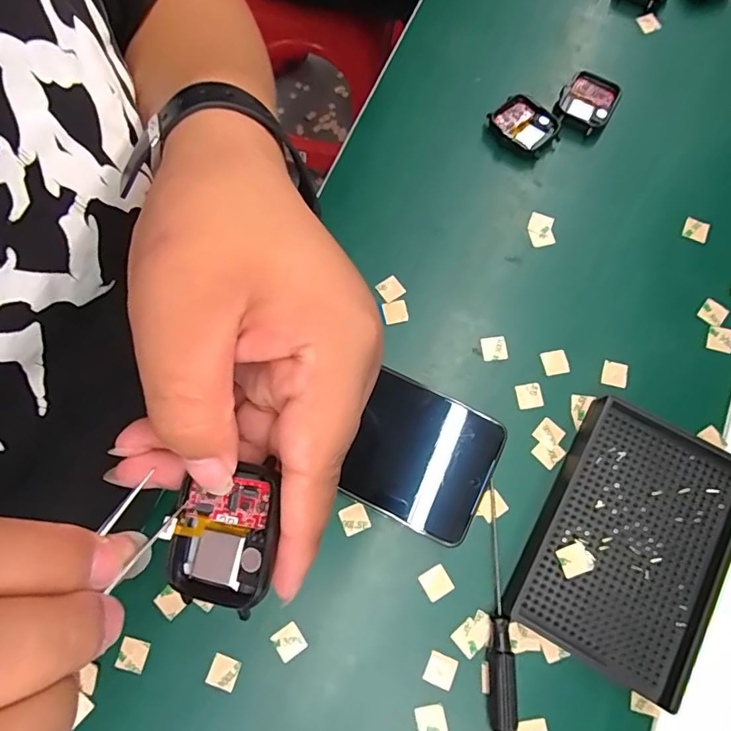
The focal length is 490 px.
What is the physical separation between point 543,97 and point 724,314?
0.200m

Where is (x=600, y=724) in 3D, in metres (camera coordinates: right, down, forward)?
(0.124, 0.190, 0.260)

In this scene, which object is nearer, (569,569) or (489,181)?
(569,569)

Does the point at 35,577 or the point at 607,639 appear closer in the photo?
the point at 35,577

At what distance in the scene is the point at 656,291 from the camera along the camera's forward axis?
331 millimetres

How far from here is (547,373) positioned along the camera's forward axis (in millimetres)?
311

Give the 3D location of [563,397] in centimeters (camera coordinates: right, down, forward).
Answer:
(12.4, 2.0, 30.8)

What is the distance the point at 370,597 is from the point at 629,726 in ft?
0.490

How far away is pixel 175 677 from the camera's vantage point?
0.269m

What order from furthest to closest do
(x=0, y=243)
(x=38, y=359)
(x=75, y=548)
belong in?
(x=38, y=359), (x=0, y=243), (x=75, y=548)

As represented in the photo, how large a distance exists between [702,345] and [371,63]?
25.23 inches

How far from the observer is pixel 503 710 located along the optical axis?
25.1cm

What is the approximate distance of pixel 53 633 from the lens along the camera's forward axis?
112 mm

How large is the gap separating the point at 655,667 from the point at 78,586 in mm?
278

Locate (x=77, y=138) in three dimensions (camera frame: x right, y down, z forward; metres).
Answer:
(-0.114, -0.090, 0.195)

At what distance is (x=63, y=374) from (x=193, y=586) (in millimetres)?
126

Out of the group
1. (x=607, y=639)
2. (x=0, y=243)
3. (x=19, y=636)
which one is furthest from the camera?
(x=607, y=639)

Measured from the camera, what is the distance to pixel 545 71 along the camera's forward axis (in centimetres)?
37.5

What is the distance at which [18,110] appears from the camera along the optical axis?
6.91 inches

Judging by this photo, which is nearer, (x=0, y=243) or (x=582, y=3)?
(x=0, y=243)

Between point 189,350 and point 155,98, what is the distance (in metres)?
0.174

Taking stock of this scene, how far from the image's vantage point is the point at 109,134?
8.13 inches

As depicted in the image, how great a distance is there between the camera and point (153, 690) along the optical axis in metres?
0.268
